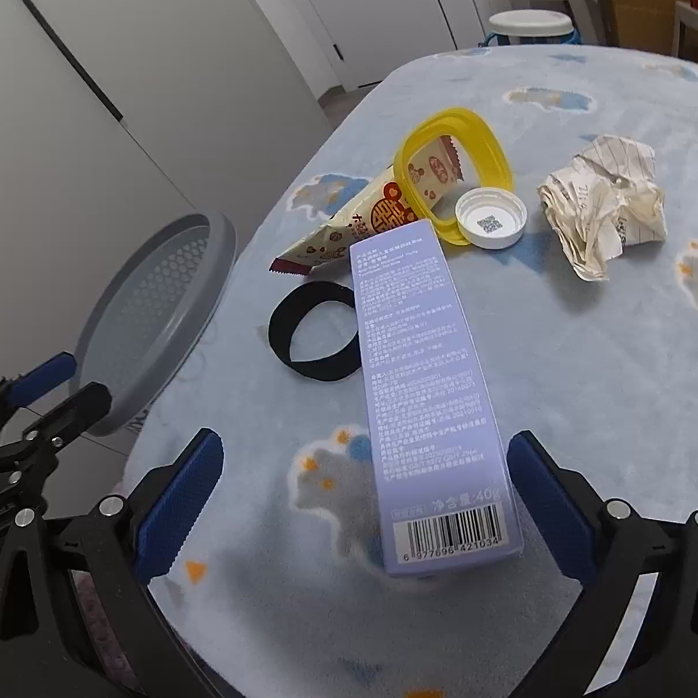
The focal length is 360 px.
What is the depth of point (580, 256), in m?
0.132
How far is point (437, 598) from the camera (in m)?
0.107
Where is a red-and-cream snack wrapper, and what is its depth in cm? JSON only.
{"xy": [379, 208], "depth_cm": 18.6}
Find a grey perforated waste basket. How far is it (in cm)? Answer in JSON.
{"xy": [148, 320], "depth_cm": 42.8}
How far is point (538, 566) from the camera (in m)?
0.099
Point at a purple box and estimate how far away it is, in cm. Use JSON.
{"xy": [447, 511], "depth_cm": 9.8}
